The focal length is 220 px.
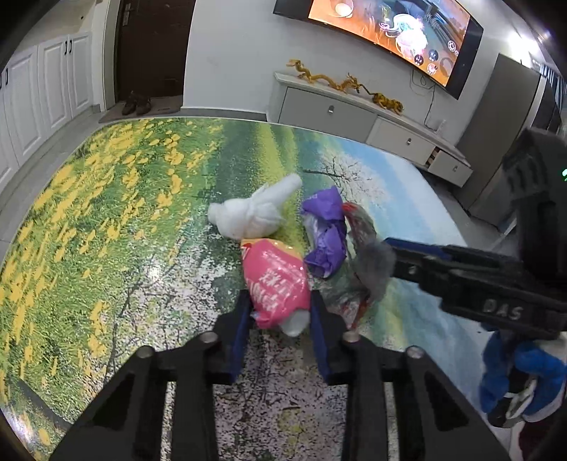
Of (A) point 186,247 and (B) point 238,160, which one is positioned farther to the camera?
(B) point 238,160

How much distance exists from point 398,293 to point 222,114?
1.54 meters

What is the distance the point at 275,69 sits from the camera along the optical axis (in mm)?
1071

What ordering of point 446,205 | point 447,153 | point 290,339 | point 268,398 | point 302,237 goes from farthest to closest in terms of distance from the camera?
point 446,205 → point 447,153 → point 302,237 → point 290,339 → point 268,398

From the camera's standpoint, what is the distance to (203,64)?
0.99 metres

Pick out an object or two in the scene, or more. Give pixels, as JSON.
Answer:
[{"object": "fuzzy blue sleeve", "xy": [496, 369]}]

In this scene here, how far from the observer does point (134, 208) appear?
154 millimetres

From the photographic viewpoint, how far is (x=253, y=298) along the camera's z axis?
11.0 cm

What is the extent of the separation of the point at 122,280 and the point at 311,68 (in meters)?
1.50

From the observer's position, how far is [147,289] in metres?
0.12

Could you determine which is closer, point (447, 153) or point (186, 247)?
point (186, 247)

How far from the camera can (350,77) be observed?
103.6 centimetres

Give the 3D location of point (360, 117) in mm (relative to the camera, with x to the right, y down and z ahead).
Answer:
(480, -726, 1103)

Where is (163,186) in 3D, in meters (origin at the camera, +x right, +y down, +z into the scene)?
(-0.108, -0.048, 0.177)

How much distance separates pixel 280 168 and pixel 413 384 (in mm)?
223

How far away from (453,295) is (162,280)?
0.16 m

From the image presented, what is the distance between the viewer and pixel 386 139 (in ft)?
4.00

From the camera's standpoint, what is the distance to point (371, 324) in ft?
0.45
